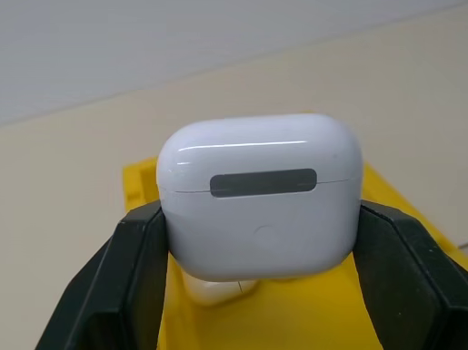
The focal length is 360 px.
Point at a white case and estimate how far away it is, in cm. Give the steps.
Location: (259, 191)
Opposite edges: (161, 203), (360, 191)
Apparent size = sqrt((360 - 161)^2 + (203 - 191)^2) = 199 px
True size ≈ 4.7 cm
Distance from the camera = focal length * true size / apparent size = 360 * 4.7 / 199 = 8.5 cm
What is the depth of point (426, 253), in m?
0.067
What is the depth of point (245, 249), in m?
0.087
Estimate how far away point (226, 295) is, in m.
0.187
